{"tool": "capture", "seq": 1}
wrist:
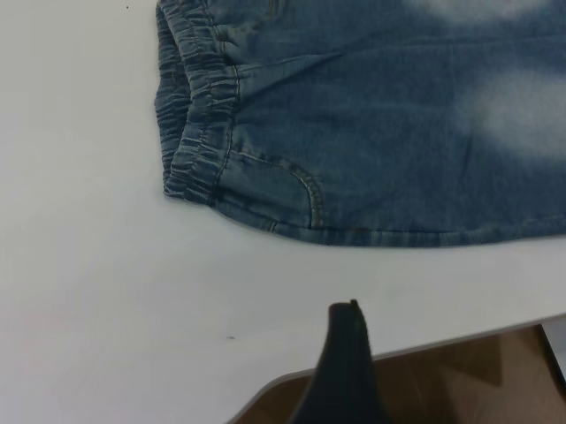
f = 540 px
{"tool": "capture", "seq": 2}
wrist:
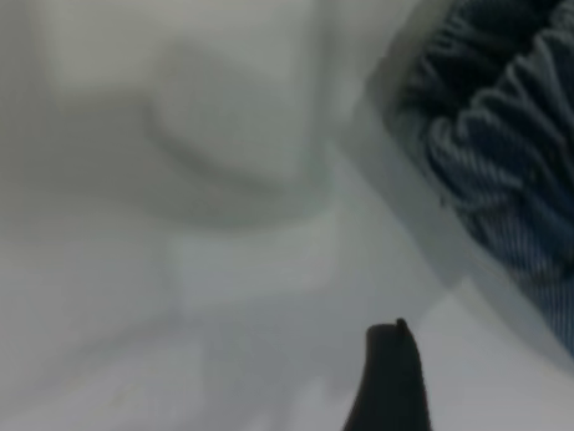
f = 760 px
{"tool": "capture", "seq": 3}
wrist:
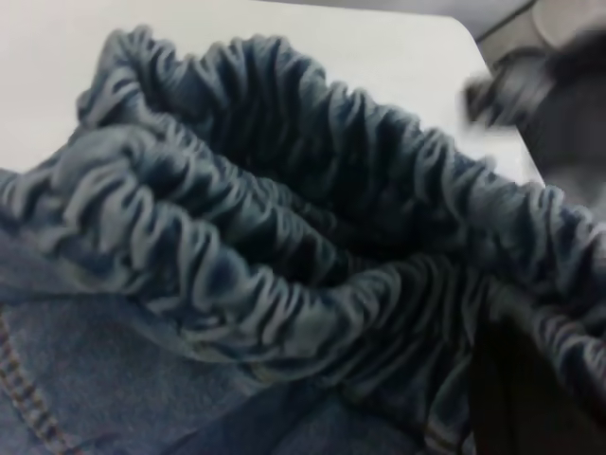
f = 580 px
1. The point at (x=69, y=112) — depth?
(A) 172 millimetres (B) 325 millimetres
(B) 325 millimetres
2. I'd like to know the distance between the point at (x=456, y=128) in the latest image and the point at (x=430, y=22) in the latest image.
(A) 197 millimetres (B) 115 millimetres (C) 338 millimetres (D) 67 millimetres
(B) 115 millimetres
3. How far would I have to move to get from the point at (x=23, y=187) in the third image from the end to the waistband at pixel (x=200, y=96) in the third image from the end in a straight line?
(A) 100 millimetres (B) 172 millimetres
(B) 172 millimetres
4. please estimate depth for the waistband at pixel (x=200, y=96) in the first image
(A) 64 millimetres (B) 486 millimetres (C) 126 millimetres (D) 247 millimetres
(B) 486 millimetres
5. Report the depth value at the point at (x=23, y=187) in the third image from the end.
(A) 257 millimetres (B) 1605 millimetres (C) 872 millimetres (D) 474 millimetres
(D) 474 millimetres
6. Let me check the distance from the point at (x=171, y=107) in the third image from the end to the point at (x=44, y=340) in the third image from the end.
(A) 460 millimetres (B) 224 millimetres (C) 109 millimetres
(B) 224 millimetres
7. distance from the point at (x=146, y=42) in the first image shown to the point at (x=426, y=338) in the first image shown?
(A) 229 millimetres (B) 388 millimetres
(B) 388 millimetres
